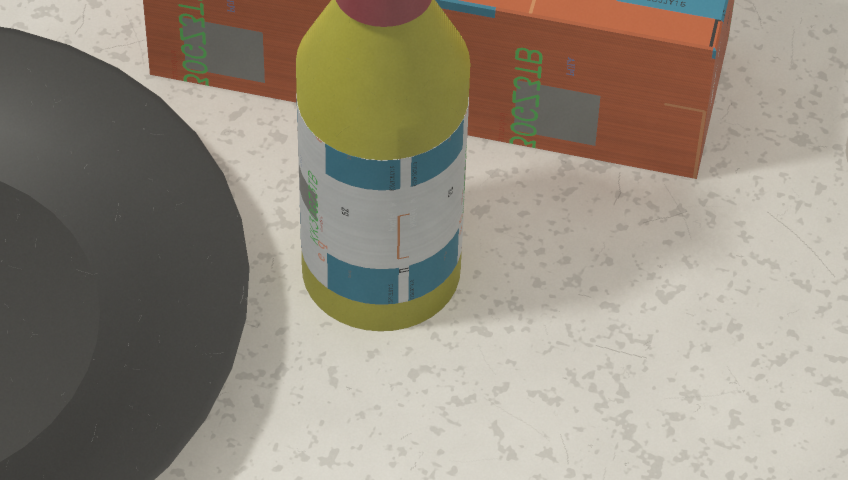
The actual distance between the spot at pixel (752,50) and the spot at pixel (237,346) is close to 24 centimetres.
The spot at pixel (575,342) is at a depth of 89 centimetres.
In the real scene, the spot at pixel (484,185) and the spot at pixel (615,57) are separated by 7 centimetres, point to point.
